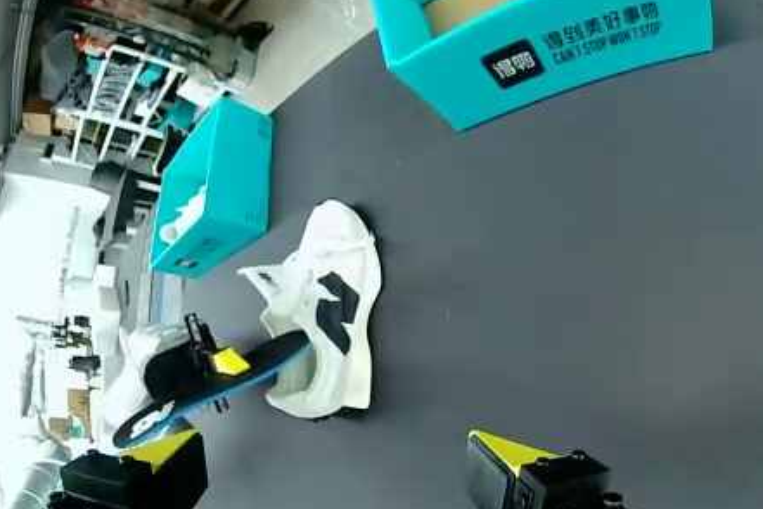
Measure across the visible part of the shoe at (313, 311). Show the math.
Real span ≈ 14.5 cm
Edge pixels: (263, 323), (376, 298)
Apparent span = sqrt((376 - 263)^2 + (323 - 298)^2) = 116 px
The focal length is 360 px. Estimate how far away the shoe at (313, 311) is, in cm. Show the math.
Distance from the camera = focal length * real span / apparent span = 360 * 14.5 / 116 = 45.0 cm
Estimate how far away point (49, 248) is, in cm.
337.4
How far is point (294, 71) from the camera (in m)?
2.337
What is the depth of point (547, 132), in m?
0.311
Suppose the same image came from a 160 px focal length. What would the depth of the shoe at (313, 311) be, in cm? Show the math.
Distance from the camera = focal length * real span / apparent span = 160 * 14.5 / 116 = 20.0 cm
